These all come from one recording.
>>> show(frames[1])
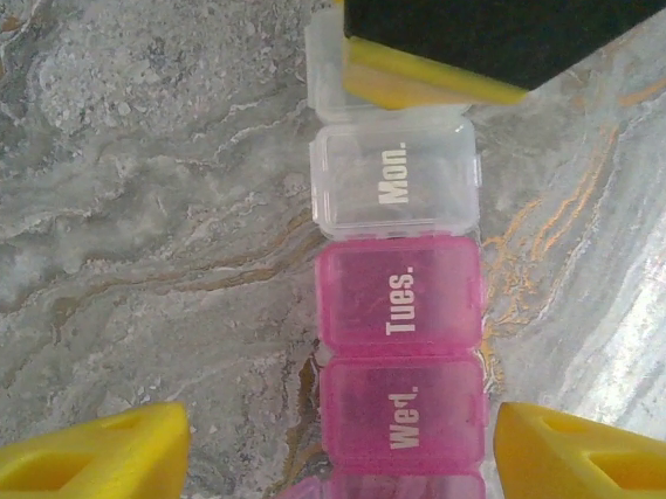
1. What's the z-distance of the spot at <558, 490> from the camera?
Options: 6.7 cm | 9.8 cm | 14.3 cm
6.7 cm
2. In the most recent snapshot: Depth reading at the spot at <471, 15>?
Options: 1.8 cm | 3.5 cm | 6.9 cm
6.9 cm
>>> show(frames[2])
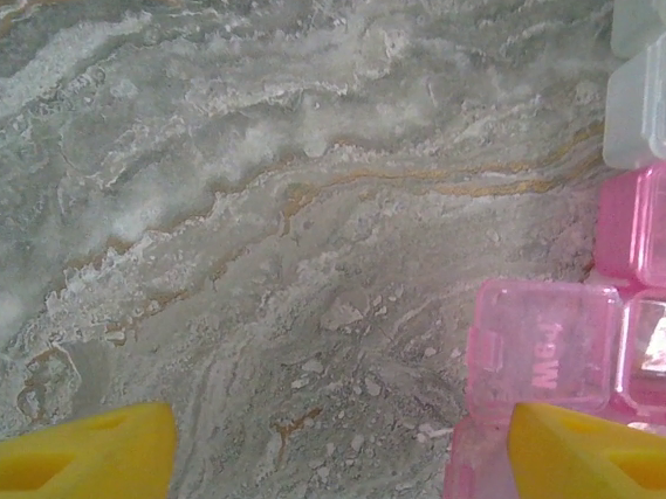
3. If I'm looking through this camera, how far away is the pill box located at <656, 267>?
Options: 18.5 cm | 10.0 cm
10.0 cm
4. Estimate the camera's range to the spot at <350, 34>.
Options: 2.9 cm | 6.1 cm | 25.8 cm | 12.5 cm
12.5 cm
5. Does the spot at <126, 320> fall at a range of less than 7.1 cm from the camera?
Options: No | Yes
No
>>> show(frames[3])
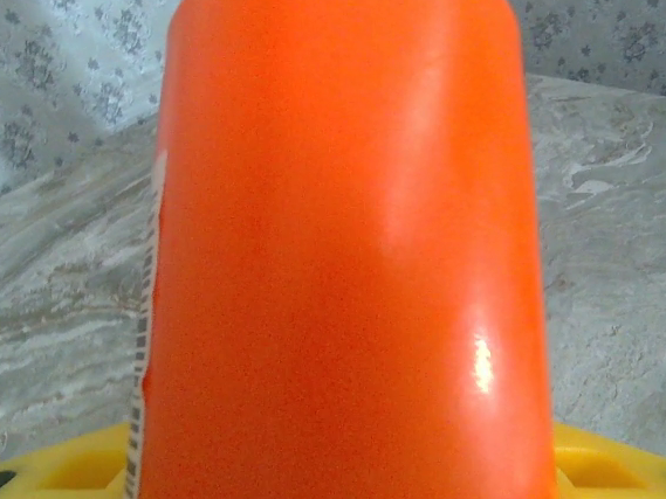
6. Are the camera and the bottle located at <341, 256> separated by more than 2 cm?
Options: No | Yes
Yes
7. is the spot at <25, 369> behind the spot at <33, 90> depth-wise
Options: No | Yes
No
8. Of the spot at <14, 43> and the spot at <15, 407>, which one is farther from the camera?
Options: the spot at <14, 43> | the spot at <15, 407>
the spot at <14, 43>
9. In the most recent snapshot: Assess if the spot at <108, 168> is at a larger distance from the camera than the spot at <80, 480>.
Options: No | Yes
Yes
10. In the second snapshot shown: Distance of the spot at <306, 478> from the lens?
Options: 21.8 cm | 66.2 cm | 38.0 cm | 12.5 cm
12.5 cm
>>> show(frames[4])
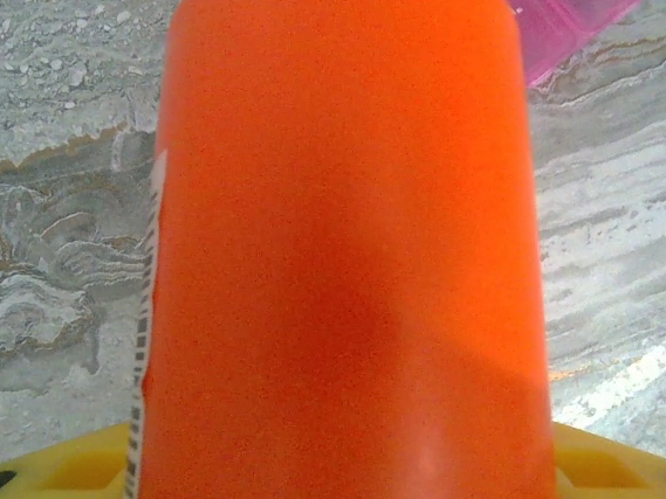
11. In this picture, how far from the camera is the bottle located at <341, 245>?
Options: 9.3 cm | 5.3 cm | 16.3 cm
5.3 cm
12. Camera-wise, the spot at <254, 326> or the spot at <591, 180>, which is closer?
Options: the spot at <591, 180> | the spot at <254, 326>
the spot at <254, 326>
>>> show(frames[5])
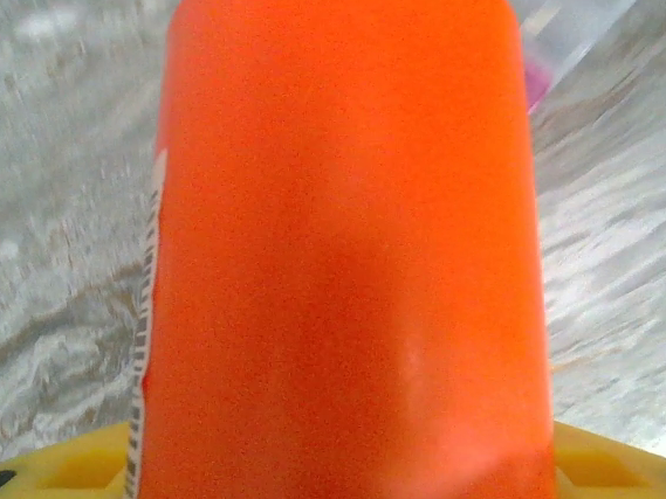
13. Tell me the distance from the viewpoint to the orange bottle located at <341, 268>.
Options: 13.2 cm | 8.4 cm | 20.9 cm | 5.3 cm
5.3 cm
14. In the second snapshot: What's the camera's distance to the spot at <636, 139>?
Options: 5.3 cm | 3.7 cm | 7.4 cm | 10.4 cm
10.4 cm
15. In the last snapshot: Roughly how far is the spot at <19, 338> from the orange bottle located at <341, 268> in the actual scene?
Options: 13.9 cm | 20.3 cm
20.3 cm
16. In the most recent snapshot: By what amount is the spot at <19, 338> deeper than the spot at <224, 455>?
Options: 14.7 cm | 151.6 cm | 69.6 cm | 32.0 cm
14.7 cm
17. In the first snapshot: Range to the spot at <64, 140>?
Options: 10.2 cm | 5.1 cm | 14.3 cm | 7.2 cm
14.3 cm
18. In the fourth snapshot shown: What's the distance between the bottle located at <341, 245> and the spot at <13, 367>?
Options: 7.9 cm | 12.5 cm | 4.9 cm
12.5 cm
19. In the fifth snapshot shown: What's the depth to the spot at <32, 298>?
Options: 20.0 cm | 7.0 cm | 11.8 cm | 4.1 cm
20.0 cm
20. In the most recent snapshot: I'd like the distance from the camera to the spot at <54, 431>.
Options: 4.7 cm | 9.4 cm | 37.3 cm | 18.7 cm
18.7 cm
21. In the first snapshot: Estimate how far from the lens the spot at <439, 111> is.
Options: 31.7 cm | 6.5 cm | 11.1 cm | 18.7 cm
11.1 cm
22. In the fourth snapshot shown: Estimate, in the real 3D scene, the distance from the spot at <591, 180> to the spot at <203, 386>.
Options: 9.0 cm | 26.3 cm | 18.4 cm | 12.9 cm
12.9 cm
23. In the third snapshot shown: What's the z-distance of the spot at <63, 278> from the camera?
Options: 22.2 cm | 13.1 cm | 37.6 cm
37.6 cm
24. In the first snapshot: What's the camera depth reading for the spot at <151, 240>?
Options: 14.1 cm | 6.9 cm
14.1 cm
